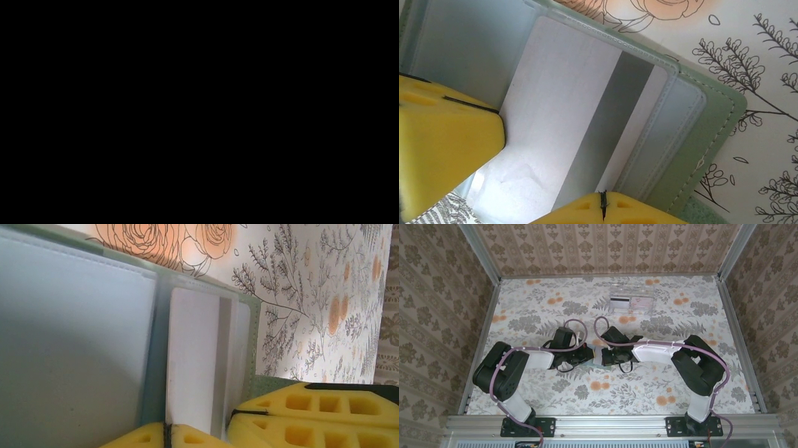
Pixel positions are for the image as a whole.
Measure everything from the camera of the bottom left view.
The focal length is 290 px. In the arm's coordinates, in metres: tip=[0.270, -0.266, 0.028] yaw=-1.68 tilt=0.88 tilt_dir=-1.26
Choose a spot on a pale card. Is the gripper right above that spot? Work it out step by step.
Pale card: at (192, 355)
Spot straight below the gripper: (153, 433)
Error right in the picture: about 0.018 m
Error up in the picture: about 0.024 m
Picture right, in the arm's axes = (cos(yaw), sin(yaw)) = (cos(-1.68), sin(-1.68)) = (-0.109, -0.994)
Picture up, in the arm's axes = (-sin(yaw), cos(yaw)) = (0.994, -0.109)
Move = error right * picture right + error up * picture up = 0.018 * (-0.109, -0.994) + 0.024 * (0.994, -0.109) = (0.022, -0.021) m
Goal = tip + move = (0.270, -0.266) + (0.022, -0.021) = (0.292, -0.287) m
Distance to move = sqrt(0.022^2 + (-0.021)^2) = 0.030 m
Lined up (within 0.02 m)? 0.030 >= 0.02, so no
